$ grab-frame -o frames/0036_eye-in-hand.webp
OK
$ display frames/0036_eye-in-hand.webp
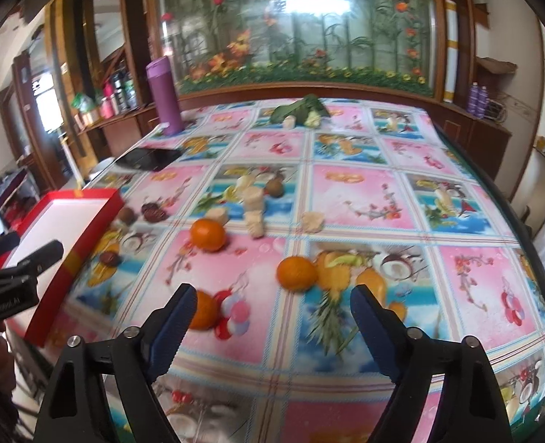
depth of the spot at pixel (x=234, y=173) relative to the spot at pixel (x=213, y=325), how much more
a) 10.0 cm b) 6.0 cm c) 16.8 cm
c

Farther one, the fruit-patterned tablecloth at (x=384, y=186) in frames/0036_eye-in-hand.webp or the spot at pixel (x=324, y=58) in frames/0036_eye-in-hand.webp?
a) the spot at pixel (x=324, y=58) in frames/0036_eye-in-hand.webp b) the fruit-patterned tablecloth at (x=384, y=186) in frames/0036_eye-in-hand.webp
a

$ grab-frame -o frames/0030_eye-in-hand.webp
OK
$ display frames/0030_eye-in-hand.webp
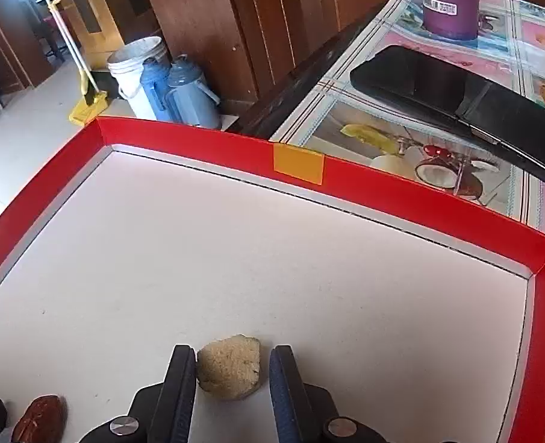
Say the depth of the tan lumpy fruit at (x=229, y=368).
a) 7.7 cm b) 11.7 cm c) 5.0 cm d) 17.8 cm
b

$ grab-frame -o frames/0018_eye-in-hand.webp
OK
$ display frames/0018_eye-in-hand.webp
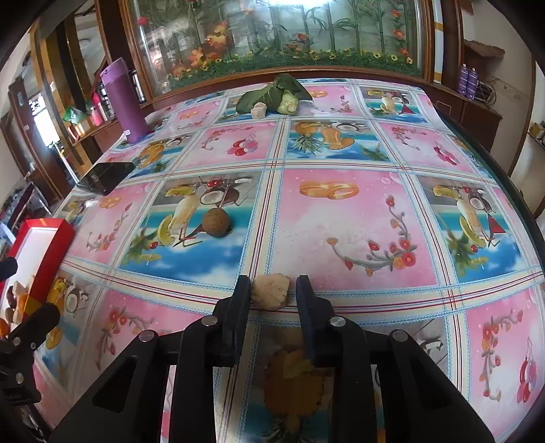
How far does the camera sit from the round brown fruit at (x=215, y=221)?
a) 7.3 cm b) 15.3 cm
b

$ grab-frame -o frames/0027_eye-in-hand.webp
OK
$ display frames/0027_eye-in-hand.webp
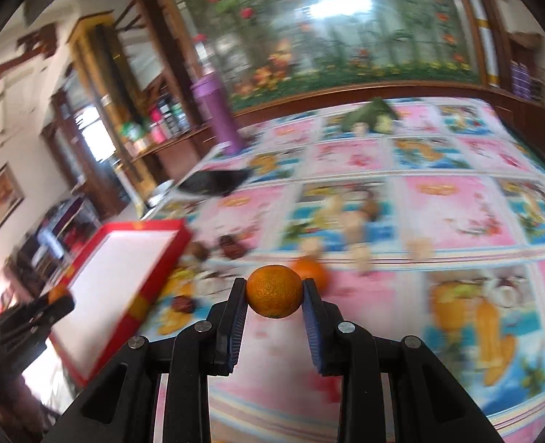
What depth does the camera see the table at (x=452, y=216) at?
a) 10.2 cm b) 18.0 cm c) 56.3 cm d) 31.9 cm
b

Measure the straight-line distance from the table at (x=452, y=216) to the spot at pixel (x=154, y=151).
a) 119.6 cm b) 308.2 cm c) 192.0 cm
c

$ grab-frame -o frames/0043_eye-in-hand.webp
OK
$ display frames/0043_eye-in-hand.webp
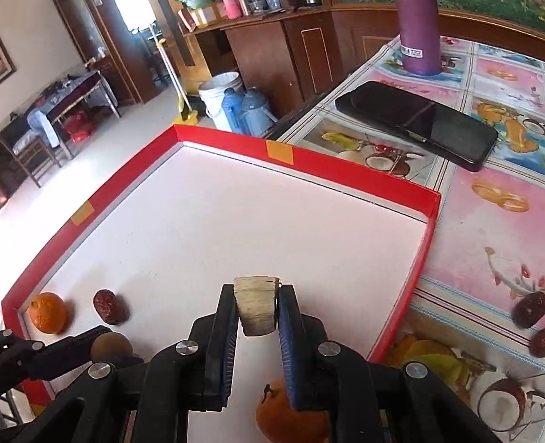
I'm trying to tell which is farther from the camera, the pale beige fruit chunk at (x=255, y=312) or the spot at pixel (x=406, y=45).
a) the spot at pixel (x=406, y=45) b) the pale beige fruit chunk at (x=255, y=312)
a

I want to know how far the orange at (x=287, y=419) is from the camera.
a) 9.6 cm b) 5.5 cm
a

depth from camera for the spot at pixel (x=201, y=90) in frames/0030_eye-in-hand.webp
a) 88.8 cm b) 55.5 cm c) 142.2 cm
c

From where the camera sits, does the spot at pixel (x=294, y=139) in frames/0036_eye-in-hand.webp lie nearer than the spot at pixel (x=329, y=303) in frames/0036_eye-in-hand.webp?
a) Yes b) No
b

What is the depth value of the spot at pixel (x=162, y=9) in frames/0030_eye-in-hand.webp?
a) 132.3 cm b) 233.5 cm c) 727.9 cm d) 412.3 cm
a

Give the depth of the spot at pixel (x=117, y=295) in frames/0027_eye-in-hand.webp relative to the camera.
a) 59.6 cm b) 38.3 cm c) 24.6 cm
c

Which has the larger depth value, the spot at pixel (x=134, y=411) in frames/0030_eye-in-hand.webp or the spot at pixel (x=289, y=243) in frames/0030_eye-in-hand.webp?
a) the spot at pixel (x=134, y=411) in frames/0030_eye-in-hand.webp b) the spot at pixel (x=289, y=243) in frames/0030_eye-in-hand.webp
b

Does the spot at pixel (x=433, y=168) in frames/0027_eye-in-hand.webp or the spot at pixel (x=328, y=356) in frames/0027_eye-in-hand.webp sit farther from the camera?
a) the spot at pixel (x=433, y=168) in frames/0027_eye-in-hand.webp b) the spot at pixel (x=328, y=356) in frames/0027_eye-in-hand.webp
a

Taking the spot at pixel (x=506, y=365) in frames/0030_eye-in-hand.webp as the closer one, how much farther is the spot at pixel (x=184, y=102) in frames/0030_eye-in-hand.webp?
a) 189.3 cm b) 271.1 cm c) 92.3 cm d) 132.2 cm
d

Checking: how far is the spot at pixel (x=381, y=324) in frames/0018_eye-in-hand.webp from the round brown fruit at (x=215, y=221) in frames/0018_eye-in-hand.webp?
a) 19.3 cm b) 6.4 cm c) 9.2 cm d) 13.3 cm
d

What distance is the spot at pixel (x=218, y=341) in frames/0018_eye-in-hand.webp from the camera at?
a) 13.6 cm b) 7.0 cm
b

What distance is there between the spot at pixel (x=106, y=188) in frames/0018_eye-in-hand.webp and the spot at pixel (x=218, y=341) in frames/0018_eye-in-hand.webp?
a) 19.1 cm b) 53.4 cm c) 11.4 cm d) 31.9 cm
d

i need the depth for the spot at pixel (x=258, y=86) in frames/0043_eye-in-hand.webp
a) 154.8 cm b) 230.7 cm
a

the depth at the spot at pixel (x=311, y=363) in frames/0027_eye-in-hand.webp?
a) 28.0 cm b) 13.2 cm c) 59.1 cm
b

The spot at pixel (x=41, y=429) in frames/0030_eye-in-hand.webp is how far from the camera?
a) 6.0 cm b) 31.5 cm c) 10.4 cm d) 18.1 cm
c

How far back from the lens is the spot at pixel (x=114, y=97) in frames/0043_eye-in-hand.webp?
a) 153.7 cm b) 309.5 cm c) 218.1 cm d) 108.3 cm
b

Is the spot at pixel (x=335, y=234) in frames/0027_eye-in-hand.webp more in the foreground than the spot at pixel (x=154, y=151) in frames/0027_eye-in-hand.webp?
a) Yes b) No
a

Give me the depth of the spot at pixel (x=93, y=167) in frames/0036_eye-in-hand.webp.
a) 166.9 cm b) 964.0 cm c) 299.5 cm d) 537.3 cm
a

